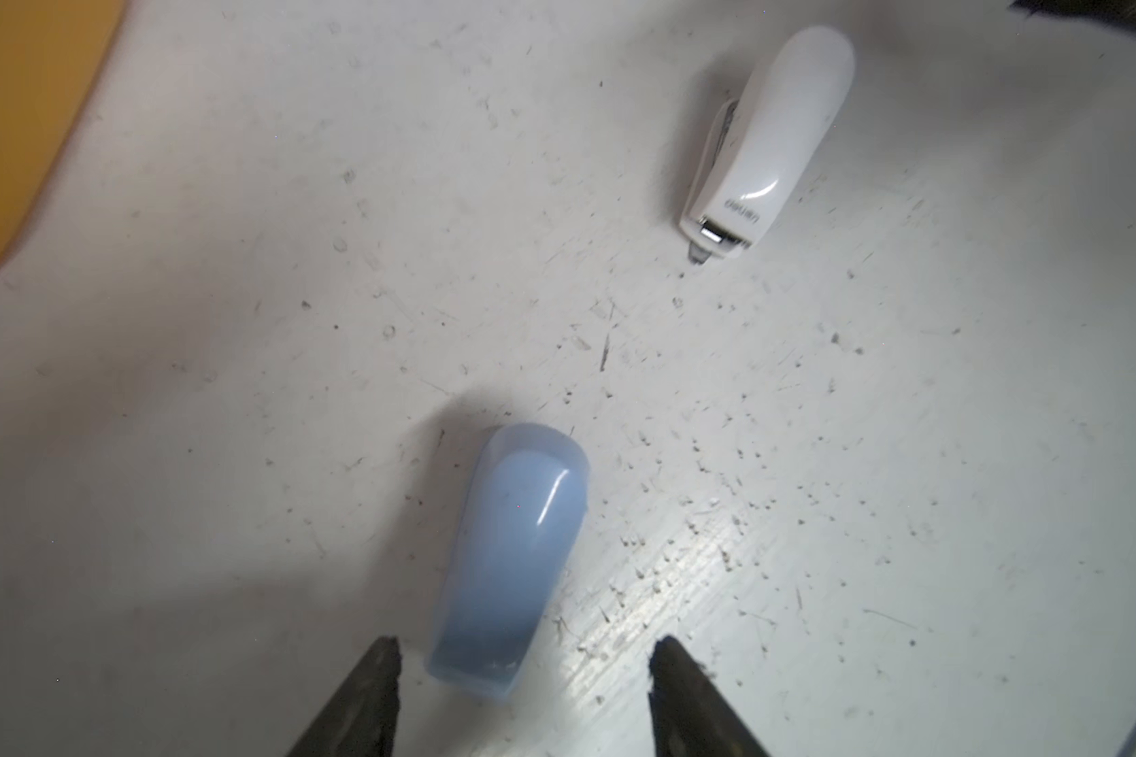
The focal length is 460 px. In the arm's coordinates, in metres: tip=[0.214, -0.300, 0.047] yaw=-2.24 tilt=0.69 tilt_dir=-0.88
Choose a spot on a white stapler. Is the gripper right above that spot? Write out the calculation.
White stapler: at (766, 135)
Going straight down, the gripper lands at: (511, 648)
Error right in the image ~ 0.073 m
Error up in the image ~ 0.127 m
Image right, in the arm's axes = (cos(yaw), sin(yaw)) = (cos(-2.24), sin(-2.24)) = (-0.620, -0.784)
Image up, in the arm's axes = (-sin(yaw), cos(yaw)) = (0.784, -0.620)
Move = error right * image right + error up * image up = 0.073 * (-0.620, -0.784) + 0.127 * (0.784, -0.620) = (0.054, -0.136) m
Target = tip + move = (0.214, -0.300) + (0.054, -0.136) = (0.268, -0.436) m
Distance to move = sqrt(0.054**2 + (-0.136)**2) = 0.146 m
Lined up (within 0.02 m)? 0.146 >= 0.02, so no
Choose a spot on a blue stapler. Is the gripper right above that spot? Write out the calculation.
Blue stapler: at (509, 558)
Going straight down, the gripper lands at: (511, 648)
Error right in the image ~ -0.002 m
Error up in the image ~ 0.019 m
Image right, in the arm's axes = (cos(yaw), sin(yaw)) = (cos(-2.24), sin(-2.24)) = (-0.620, -0.784)
Image up, in the arm's axes = (-sin(yaw), cos(yaw)) = (0.784, -0.620)
Move = error right * image right + error up * image up = -0.002 * (-0.620, -0.784) + 0.019 * (0.784, -0.620) = (0.016, -0.010) m
Target = tip + move = (0.214, -0.300) + (0.016, -0.010) = (0.230, -0.310) m
Distance to move = sqrt(0.016**2 + (-0.010)**2) = 0.019 m
Lined up (within 0.02 m)? 0.019 < 0.02, so yes
